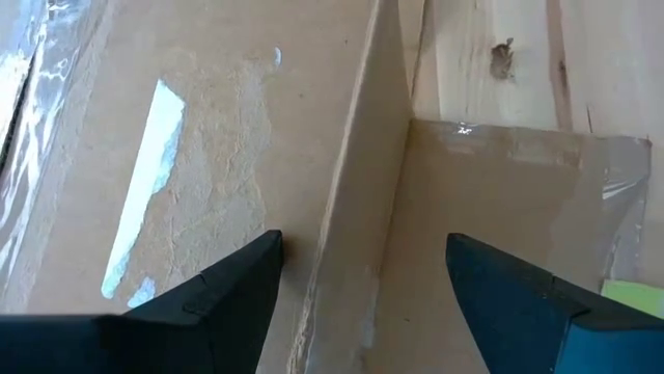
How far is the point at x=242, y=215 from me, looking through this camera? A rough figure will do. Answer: Approximately 12 centimeters.
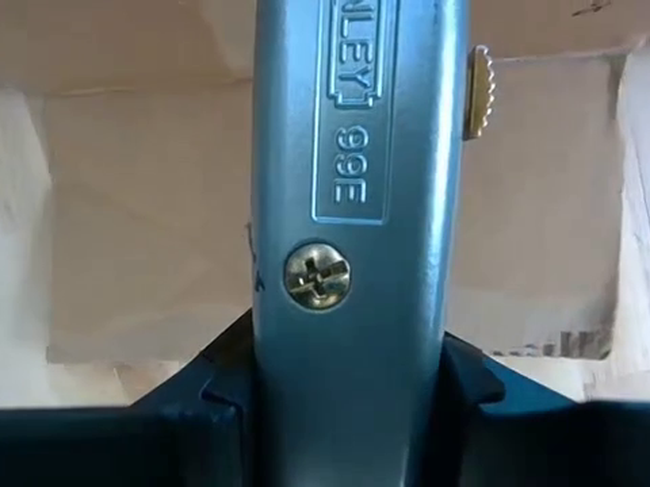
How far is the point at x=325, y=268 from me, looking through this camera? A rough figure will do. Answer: Approximately 6 centimeters.
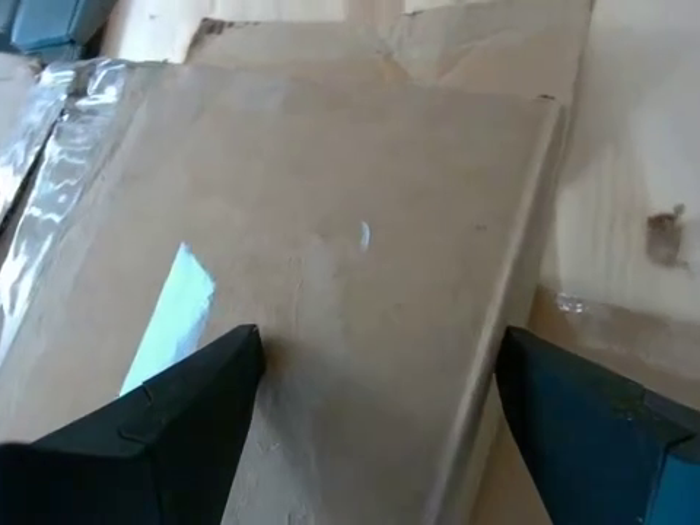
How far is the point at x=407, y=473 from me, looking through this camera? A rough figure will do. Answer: Approximately 9 centimeters.
